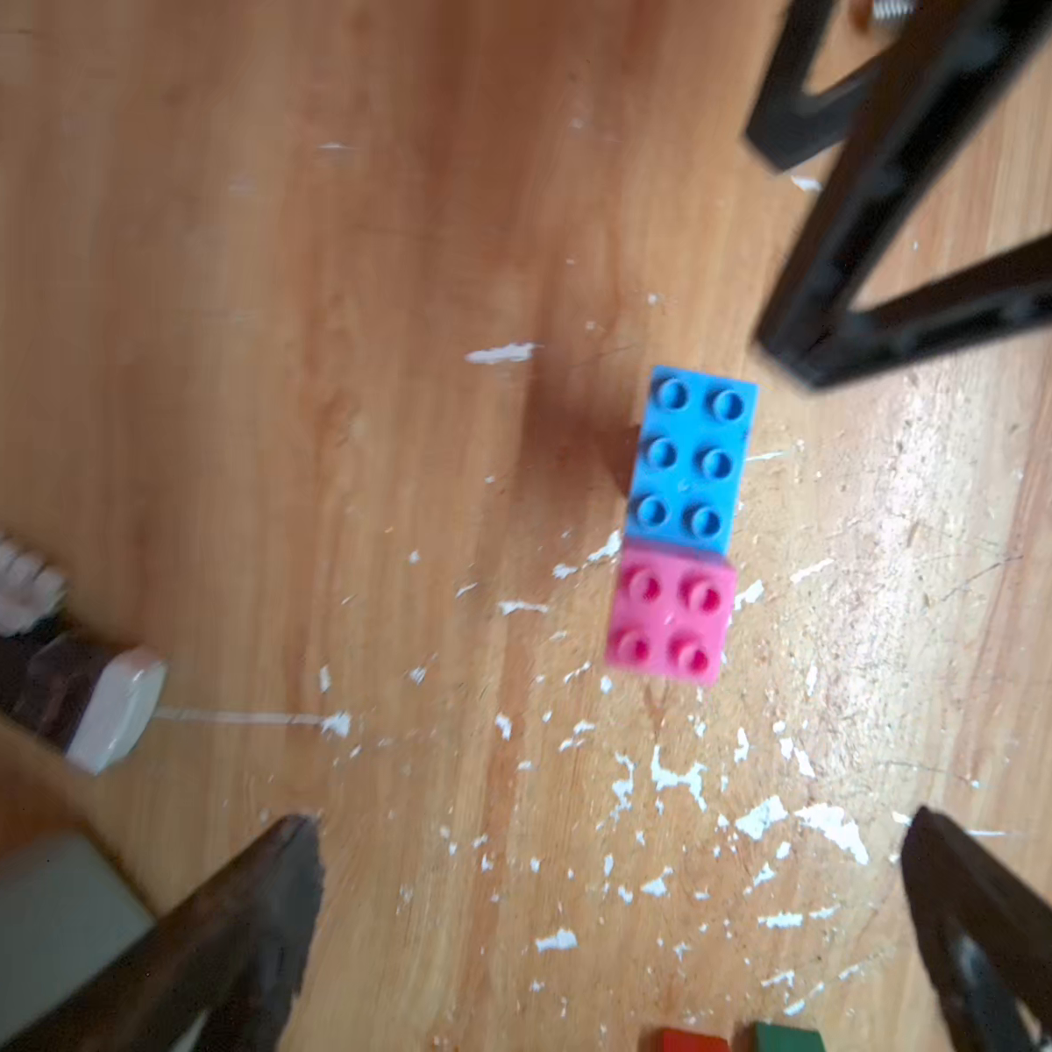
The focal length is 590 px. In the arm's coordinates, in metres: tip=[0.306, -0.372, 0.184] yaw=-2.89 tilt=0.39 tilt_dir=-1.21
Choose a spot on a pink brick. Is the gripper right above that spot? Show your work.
Pink brick: at (672, 604)
Where the gripper would land: (620, 599)
Error right in the picture ≈ 0.016 m
Error up in the picture ≈ 0.021 m
Picture right, in the arm's axes = (cos(yaw), sin(yaw)) = (cos(-2.89), sin(-2.89)) = (-0.969, -0.249)
Picture up, in the arm's axes = (-sin(yaw), cos(yaw)) = (0.249, -0.969)
Move = error right * picture right + error up * picture up = 0.016 * (-0.969, -0.249) + 0.021 * (0.249, -0.969) = (-0.010, -0.024) m
New position = tip + move = (0.306, -0.372) + (-0.010, -0.024) = (0.296, -0.396) m
Distance to move = sqrt((-0.010)^2 + (-0.024)^2) = 0.026 m
Lined up (within 0.02 m)? 0.026 >= 0.02, so no
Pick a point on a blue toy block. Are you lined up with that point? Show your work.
Blue toy block: at (695, 432)
Where the gripper would land: (620, 599)
Error right in the picture ≈ 0.023 m
Error up in the picture ≈ 0.064 m
Picture right, in the arm's axes = (cos(yaw), sin(yaw)) = (cos(-2.89), sin(-2.89)) = (-0.969, -0.249)
Picture up, in the arm's axes = (-sin(yaw), cos(yaw)) = (0.249, -0.969)
Move = error right * picture right + error up * picture up = 0.023 * (-0.969, -0.249) + 0.064 * (0.249, -0.969) = (-0.006, -0.068) m
New position = tip + move = (0.306, -0.372) + (-0.006, -0.068) = (0.300, -0.440) m
Distance to move = sqrt((-0.006)^2 + (-0.068)^2) = 0.068 m
Lined up (within 0.02 m)? 0.068 >= 0.02, so no
